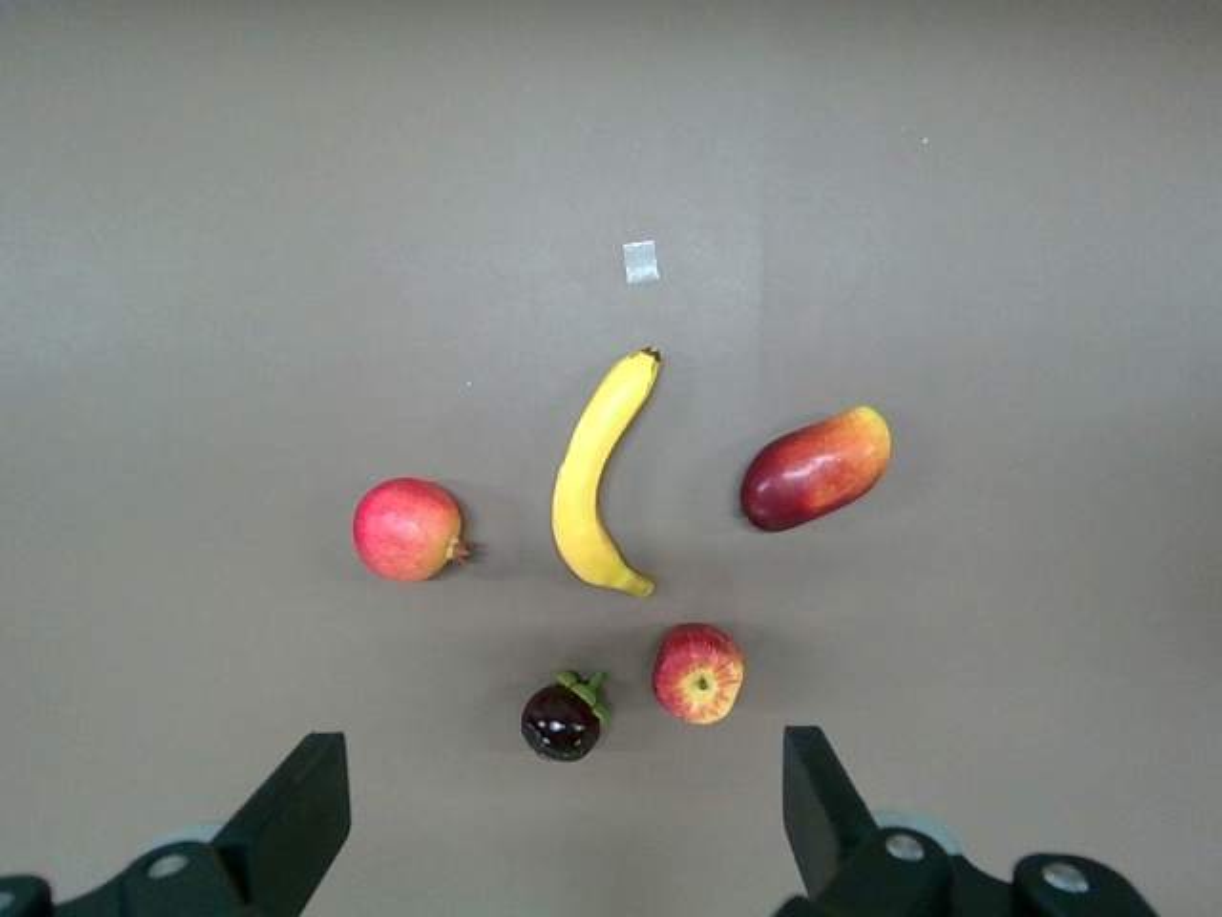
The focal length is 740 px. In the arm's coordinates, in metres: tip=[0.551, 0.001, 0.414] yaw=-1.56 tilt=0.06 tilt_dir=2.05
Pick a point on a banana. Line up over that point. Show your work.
Banana: at (596, 476)
Spot straight below the gripper: (632, 484)
Gap right in the picture ≈ -0.026 m
Gap up in the picture ≈ 0.009 m
Picture right, in the arm's axes = (cos(yaw), sin(yaw)) = (cos(-1.56), sin(-1.56)) = (0.011, -1.000)
Picture up, in the arm's axes = (-sin(yaw), cos(yaw)) = (1.000, 0.011)
Move = gap right × picture right + gap up × picture up = -0.026 × (0.011, -1.000) + 0.009 × (1.000, 0.011) = (0.009, 0.026) m
New position = tip + move = (0.551, 0.001) + (0.009, 0.026) = (0.560, 0.027) m
Length of the move = √(0.009² + 0.026²) = 0.028 m
Lined up before the move (within 0.02 m)? 0.028 ≥ 0.02, so no
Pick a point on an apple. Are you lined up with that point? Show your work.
Apple: at (701, 673)
Spot straight below the gripper: (632, 484)
Gap right in the picture ≈ 0.051 m
Gap up in the picture ≈ -0.130 m
Picture right, in the arm's axes = (cos(yaw), sin(yaw)) = (cos(-1.56), sin(-1.56)) = (0.011, -1.000)
Picture up, in the arm's axes = (-sin(yaw), cos(yaw)) = (1.000, 0.011)
Move = gap right × picture right + gap up × picture up = 0.051 × (0.011, -1.000) + (-0.130) × (1.000, 0.011) = (-0.129, -0.052) m
New position = tip + move = (0.551, 0.001) + (-0.129, -0.052) = (0.422, -0.051) m
Length of the move = √((-0.129)² + (-0.052)²) = 0.139 m
Lined up (within 0.02 m)? 0.139 ≥ 0.02, so no
